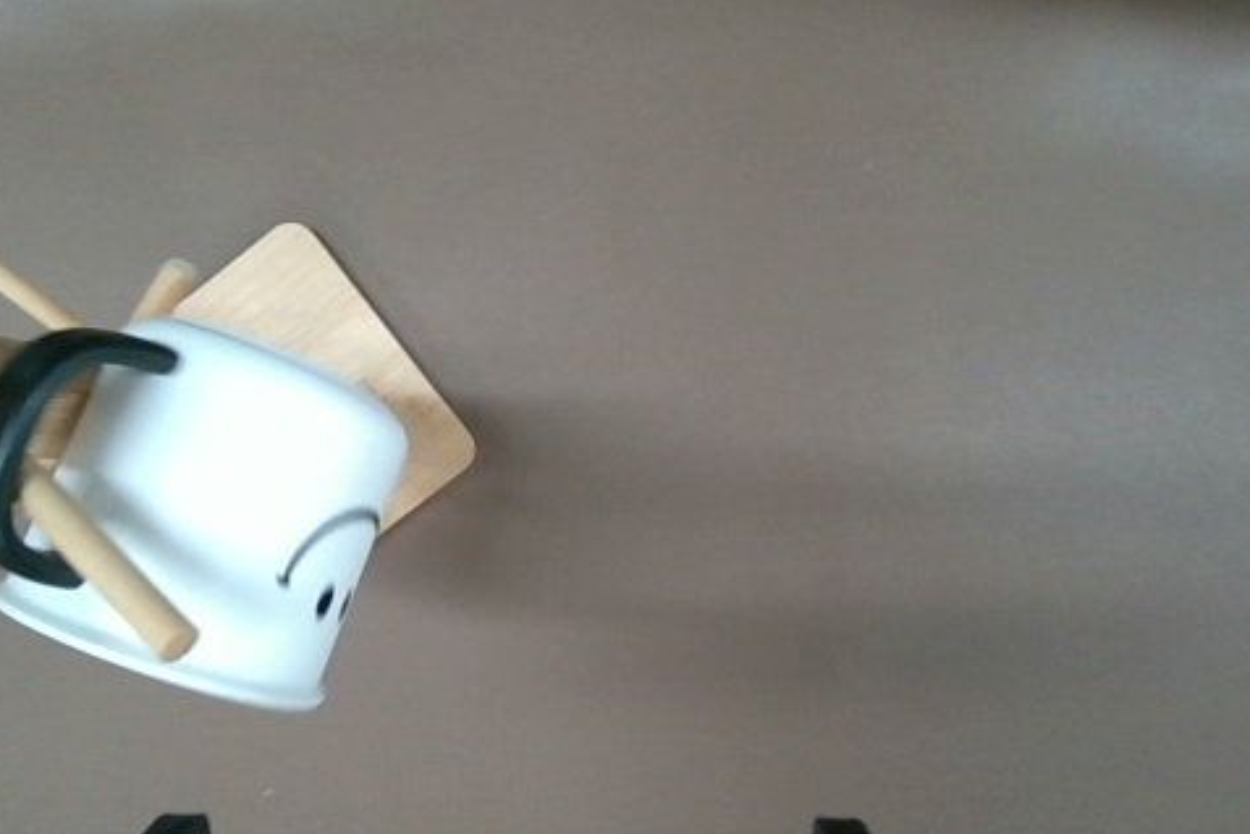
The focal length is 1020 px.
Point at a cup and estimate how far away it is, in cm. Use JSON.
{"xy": [234, 465], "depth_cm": 26.5}
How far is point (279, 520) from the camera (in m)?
0.270
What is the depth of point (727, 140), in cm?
54.5
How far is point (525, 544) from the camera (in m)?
0.551
